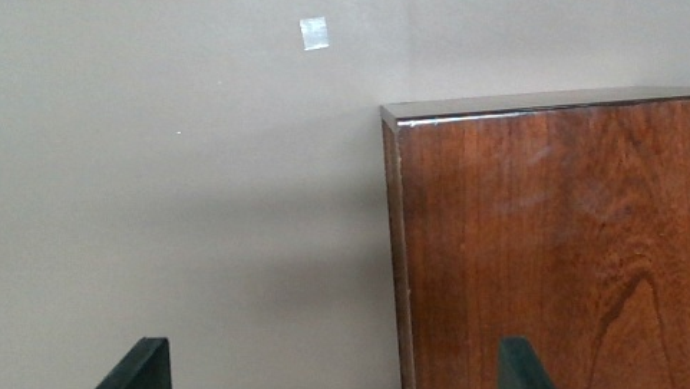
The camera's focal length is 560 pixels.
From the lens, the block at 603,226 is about 14.4 inches away.
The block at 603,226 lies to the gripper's right.
